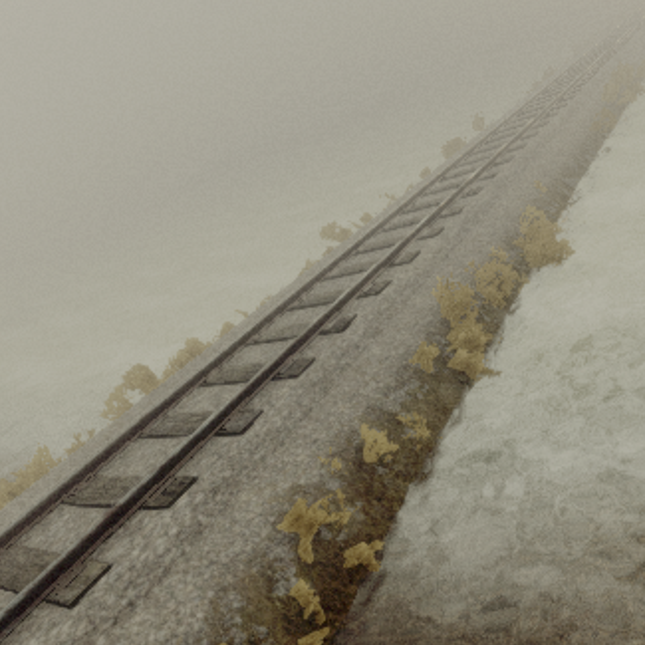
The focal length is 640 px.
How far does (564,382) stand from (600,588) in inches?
140

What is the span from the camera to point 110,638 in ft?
17.6

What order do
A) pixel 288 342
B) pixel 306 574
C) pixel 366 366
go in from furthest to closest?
pixel 288 342 → pixel 366 366 → pixel 306 574

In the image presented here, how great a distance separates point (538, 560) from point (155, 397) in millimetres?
7351

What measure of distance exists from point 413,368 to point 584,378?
83.0 inches

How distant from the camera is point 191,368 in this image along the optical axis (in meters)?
11.7

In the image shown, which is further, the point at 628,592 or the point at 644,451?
the point at 644,451

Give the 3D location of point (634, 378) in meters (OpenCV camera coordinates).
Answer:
(3.65, 0.68, 7.54)

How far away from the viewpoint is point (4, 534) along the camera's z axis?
23.7 feet

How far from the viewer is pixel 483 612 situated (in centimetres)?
497

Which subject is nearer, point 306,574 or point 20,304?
point 306,574

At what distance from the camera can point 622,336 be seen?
866 cm

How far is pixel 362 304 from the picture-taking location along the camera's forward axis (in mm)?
10873

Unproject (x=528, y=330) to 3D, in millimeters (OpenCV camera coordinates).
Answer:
(3159, 159, 9880)

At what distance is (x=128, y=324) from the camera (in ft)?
71.8

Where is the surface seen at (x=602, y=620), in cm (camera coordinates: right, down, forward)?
(203, 218, 454)

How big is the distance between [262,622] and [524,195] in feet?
38.7

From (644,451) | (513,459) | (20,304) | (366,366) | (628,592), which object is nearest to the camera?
(628,592)

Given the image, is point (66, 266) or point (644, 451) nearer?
point (644, 451)

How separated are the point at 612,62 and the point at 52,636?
3195 cm

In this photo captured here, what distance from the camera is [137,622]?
17.8 ft
